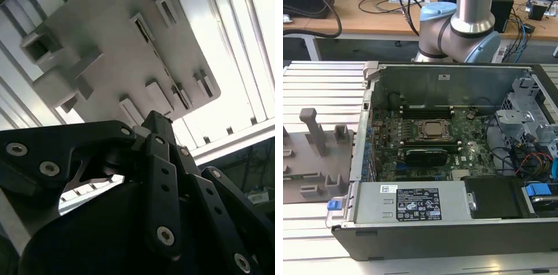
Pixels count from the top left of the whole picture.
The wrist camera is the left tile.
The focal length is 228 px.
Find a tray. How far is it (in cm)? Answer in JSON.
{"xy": [114, 51], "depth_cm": 31.0}
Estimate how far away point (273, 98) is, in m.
0.343
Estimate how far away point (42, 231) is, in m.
0.059
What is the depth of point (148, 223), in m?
0.066
